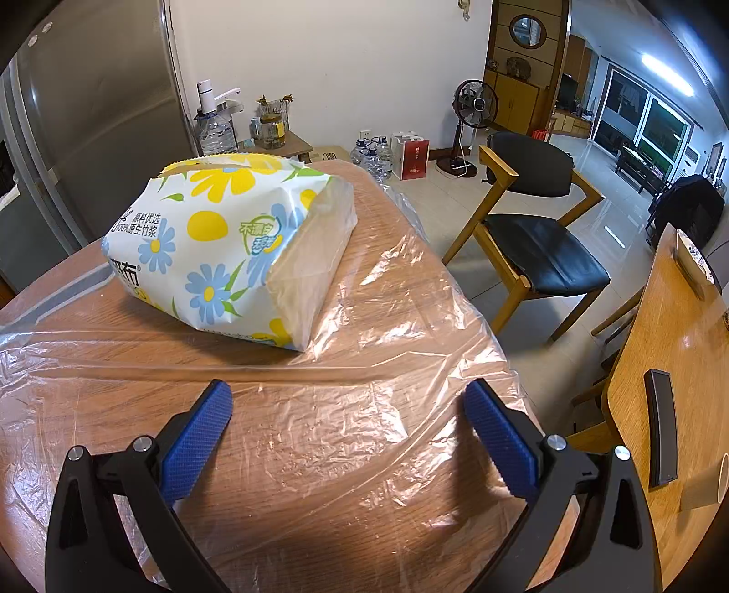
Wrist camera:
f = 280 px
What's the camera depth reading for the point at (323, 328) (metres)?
0.129
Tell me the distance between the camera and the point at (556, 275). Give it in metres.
0.709
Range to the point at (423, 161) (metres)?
1.666
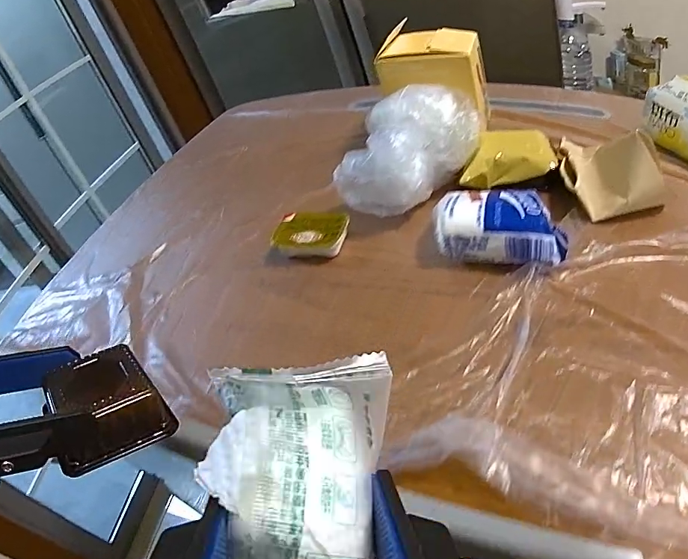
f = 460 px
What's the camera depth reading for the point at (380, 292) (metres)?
0.262
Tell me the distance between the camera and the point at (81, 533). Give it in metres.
0.825
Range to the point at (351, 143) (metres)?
0.416
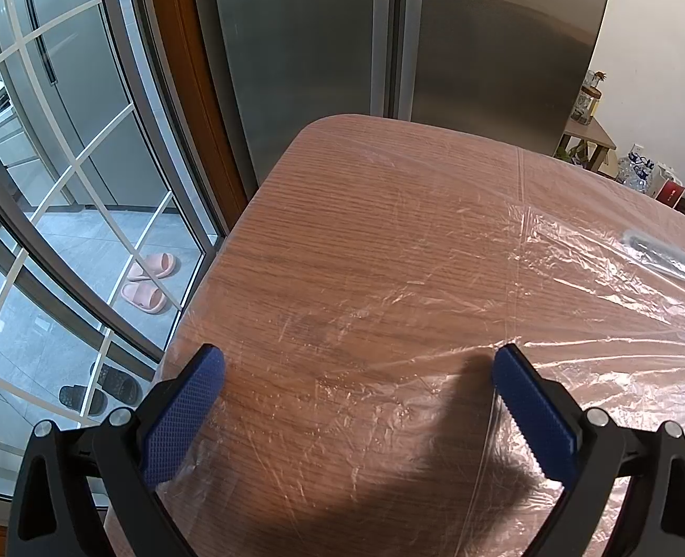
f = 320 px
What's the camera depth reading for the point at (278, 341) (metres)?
0.120
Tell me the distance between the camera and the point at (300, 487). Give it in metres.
0.091
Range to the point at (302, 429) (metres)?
0.102
